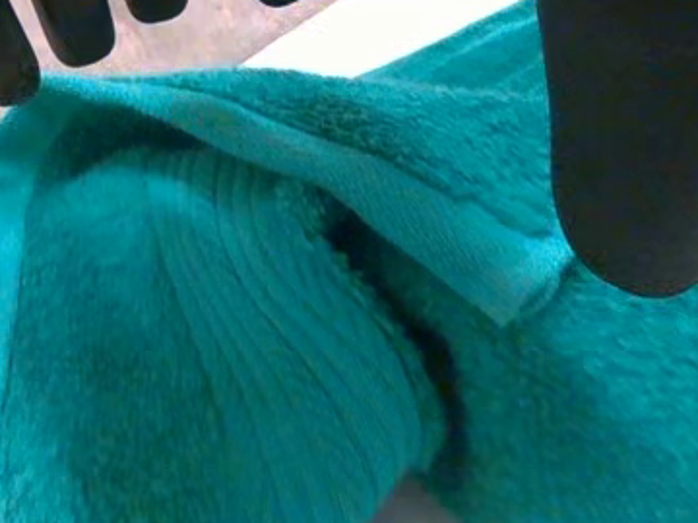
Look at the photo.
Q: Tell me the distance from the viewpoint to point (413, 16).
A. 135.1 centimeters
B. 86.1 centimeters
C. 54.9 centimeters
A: C. 54.9 centimeters
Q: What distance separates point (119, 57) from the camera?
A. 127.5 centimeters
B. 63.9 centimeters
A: B. 63.9 centimeters
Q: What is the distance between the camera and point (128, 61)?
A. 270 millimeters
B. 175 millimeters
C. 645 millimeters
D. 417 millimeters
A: C. 645 millimeters
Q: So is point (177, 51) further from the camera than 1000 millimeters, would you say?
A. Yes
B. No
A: B. No
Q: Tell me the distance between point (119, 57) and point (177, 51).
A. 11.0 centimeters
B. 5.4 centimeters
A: B. 5.4 centimeters
